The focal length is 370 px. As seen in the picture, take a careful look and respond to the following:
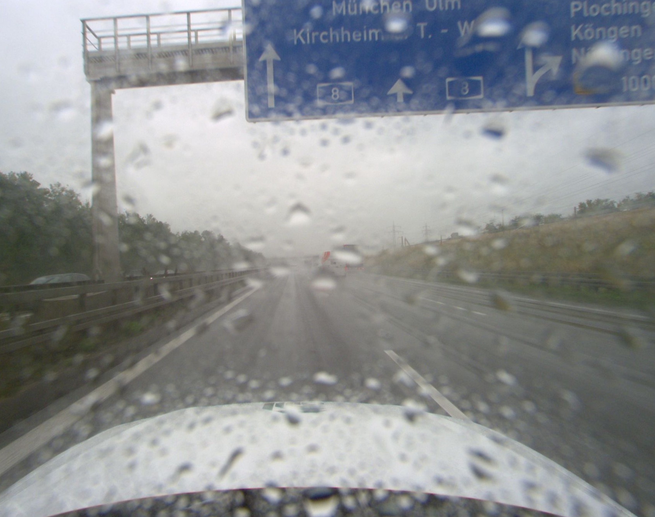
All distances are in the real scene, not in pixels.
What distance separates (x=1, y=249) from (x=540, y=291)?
4409cm

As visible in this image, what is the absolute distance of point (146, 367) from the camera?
5.22 metres

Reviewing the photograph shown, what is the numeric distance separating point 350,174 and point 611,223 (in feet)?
73.9

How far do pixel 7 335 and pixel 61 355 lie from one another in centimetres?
139

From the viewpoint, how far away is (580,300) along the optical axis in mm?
17706

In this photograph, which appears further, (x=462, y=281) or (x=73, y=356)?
(x=462, y=281)

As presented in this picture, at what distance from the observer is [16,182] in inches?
1514

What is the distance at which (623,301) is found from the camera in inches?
602

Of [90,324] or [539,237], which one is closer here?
[90,324]

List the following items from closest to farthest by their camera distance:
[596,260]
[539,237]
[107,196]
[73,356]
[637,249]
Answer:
[73,356]
[107,196]
[637,249]
[596,260]
[539,237]

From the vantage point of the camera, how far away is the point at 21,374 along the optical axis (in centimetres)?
464

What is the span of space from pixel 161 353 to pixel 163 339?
1.13 metres

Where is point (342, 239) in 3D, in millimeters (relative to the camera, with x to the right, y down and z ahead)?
(1647, -2451, 51033)

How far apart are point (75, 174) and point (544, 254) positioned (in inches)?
1100

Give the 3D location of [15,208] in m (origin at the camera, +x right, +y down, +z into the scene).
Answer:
(-34.92, -5.49, 38.07)

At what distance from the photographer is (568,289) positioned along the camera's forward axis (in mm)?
18201

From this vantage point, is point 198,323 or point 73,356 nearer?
point 73,356

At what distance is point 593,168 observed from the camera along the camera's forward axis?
39.3 ft

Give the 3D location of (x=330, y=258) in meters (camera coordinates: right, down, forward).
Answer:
(-0.02, 0.01, 29.42)

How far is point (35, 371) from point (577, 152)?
14.4 metres

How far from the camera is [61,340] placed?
6841mm

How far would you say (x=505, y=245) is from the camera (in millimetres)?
35917

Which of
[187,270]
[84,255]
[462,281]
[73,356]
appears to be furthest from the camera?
[84,255]
